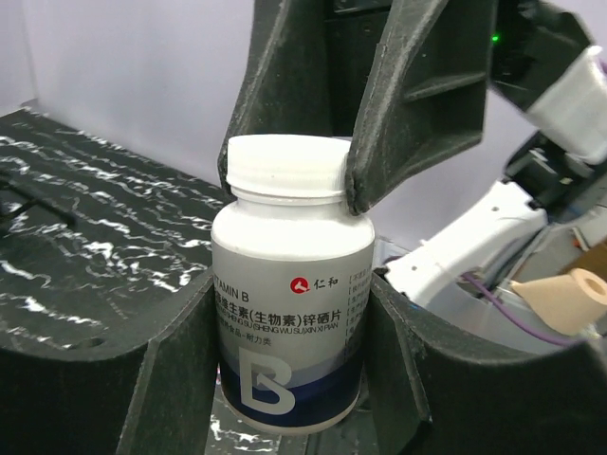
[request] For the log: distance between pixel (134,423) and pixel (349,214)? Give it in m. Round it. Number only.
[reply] 0.07
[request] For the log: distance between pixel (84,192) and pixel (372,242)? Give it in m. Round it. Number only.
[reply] 0.67
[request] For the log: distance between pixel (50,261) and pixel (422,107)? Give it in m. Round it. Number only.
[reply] 0.58
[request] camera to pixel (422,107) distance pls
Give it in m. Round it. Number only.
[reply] 0.12
